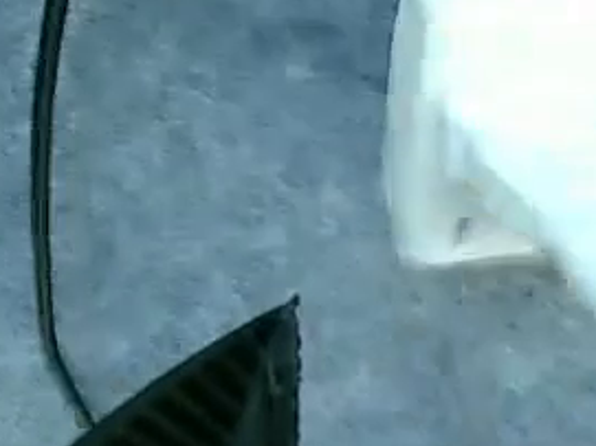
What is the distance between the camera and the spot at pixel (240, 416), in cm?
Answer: Roughly 11 cm.
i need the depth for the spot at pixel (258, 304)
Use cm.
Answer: Roughly 21 cm.
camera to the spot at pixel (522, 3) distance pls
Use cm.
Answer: Roughly 12 cm.
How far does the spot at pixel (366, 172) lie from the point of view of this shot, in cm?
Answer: Roughly 19 cm.
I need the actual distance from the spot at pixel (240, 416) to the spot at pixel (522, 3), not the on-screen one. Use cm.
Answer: Roughly 6 cm.
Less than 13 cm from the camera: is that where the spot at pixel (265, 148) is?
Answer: No.
